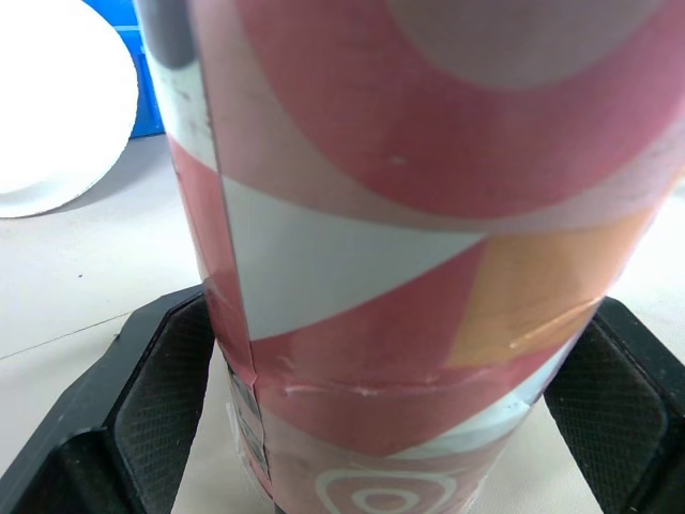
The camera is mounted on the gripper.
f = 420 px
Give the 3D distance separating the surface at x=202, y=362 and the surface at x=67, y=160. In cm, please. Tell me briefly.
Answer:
Close to 15.8 centimeters.
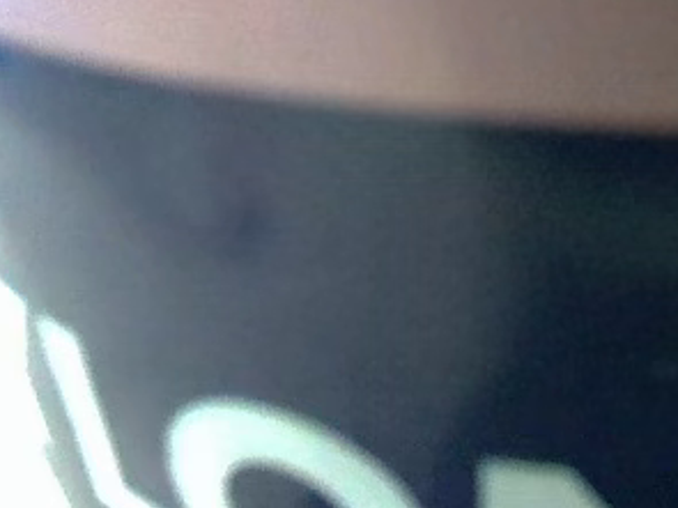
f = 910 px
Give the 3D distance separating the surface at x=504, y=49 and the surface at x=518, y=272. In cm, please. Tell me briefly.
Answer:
Close to 0.8 centimeters.
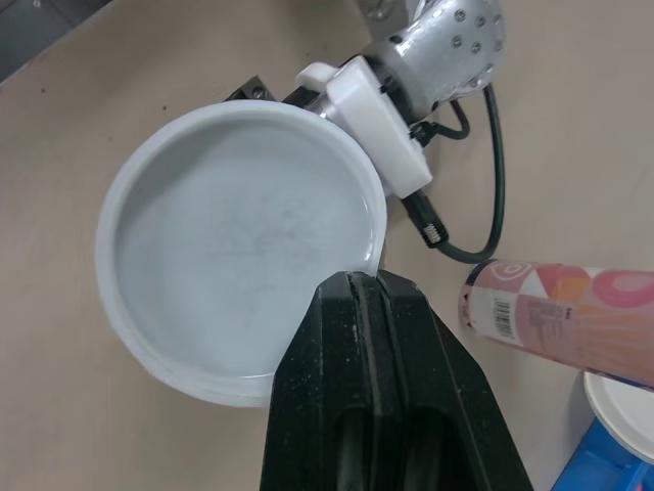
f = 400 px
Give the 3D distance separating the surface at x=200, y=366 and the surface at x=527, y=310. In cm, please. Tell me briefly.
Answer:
Close to 22.6 centimeters.
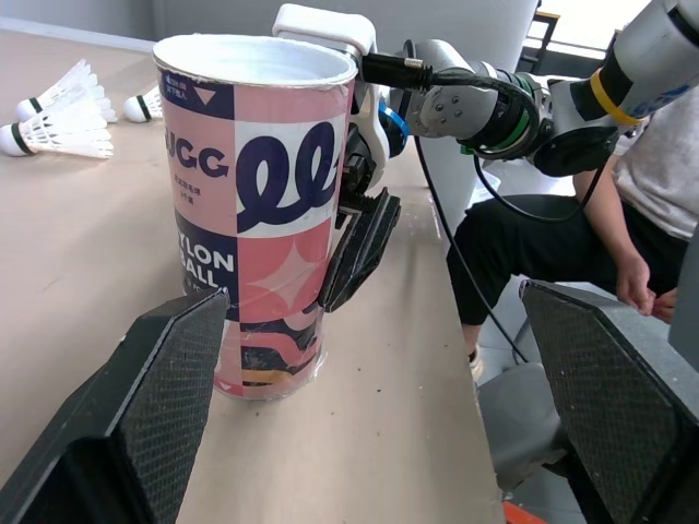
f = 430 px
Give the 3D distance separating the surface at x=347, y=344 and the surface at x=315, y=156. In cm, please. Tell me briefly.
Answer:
Close to 12.6 centimeters.
